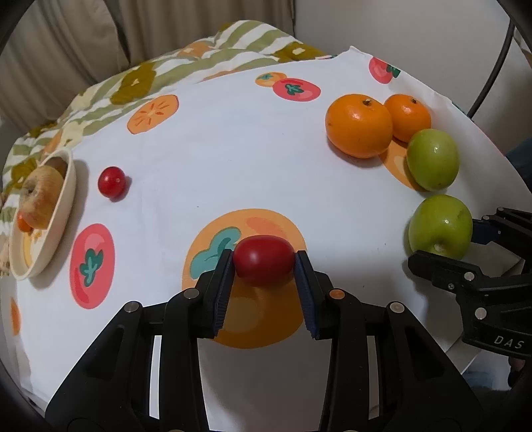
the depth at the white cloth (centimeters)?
17.7 centimeters.

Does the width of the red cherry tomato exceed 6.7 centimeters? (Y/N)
N.

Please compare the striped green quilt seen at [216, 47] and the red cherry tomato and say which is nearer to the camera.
The red cherry tomato.

